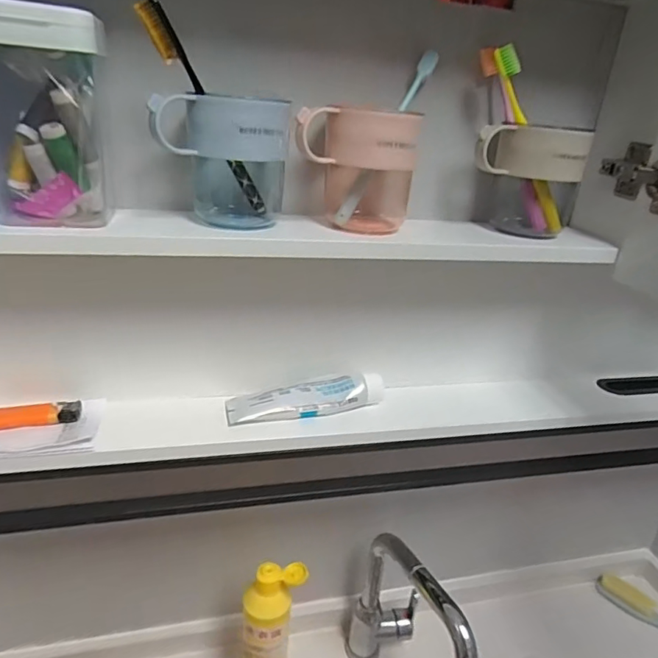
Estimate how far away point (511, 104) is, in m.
0.482
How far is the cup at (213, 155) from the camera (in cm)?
43.8
